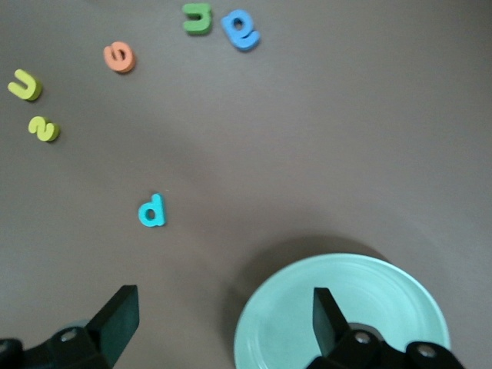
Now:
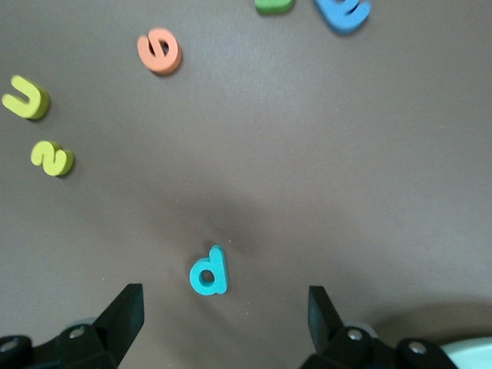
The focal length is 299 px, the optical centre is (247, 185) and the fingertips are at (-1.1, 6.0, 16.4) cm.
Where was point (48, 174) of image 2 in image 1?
[41, 139]
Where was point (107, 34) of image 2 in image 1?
[82, 44]
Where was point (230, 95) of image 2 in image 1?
[169, 88]
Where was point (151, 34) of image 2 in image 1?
[113, 45]
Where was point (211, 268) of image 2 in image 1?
[153, 207]
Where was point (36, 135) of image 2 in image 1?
[32, 112]
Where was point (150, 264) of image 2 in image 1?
[111, 204]
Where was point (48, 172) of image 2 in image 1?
[41, 138]
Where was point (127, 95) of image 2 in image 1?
[97, 86]
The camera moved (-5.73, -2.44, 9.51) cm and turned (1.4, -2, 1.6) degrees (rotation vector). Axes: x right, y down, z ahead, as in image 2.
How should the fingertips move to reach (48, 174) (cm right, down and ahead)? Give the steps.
In image 1: (41, 139)
Lens distortion: small
Without the rotation = (41, 139) rotated by (-1.4, 2, -1.6) degrees = (56, 153)
Disparity in y = 153 - 174 = -21 px
Pixels from centre = 153 - 185 = -32 px
Depth = (focal length · move down - pixels from centre · move ahead) / disparity = (299 · (-2.44) - (-32) · 9.51) / (-21) = (-729.56 - (-304.32)) / (-21) = -425.24 / (-21) = 20.2 cm
Right of the camera ≈ -13.6 cm
Down from the camera ≈ -0.8 cm
From the fingertips = (right, down, depth) - fingertips = (-13.6, -0.8, 20.2) - (-1.1, 6.0, 16.4) = (-12.5, -6.8, 3.8) cm
Between the fingers? no
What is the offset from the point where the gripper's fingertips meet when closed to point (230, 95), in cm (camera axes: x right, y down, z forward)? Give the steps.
In image 1: (169, 88)
Lens distortion: small
Without the rotation = (169, 88) rotated by (-1.4, 2, -1.6) degrees = (178, 99)
Disparity in x = 178 - 230 = -52 px
Pixels from centre = 178 - 247 = -69 px
Depth = (focal length · move right - pixels from centre · move ahead) / disparity = (299 · (-5.73) - (-69) · 9.51) / (-52) = (-1713.27 - (-656.19)) / (-52) = -1057.08 / (-52) = 20.3 cm
Right of the camera = (x - centre x) · depth / focal length = (230 - 247) · 20.3 / 299 = -1.2 cm
Down from the camera = (y - centre y) · depth / focal length = (95 - 185) · 20.3 / 299 = -6.1 cm
From the fingertips = (right, down, depth) - fingertips = (-1.2, -6.1, 20.3) - (-1.1, 6.0, 16.4) = (-0.1, -12.1, 3.9) cm
Between the fingers? no
